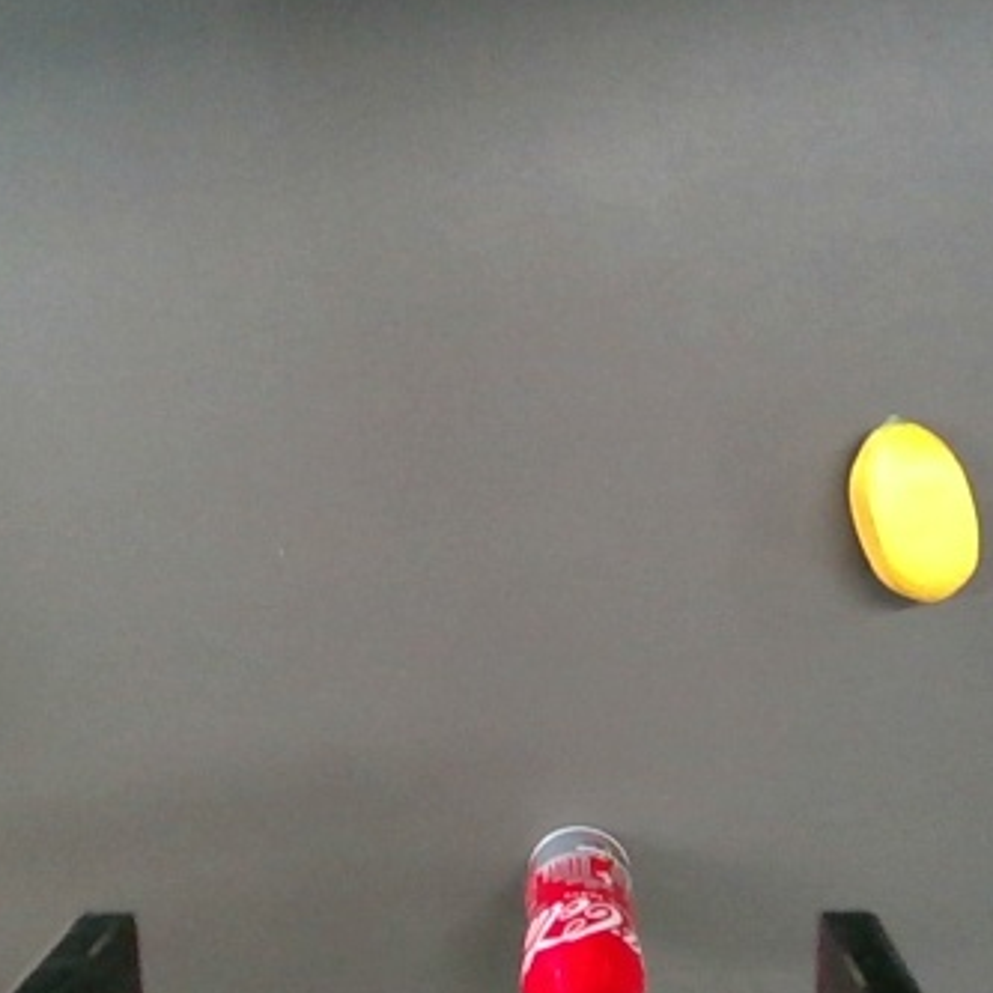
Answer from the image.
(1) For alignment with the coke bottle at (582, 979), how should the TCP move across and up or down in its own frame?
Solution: 2.6 cm right; 15.9 cm down
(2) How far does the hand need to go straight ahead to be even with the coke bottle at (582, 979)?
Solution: approx. 28.3 cm
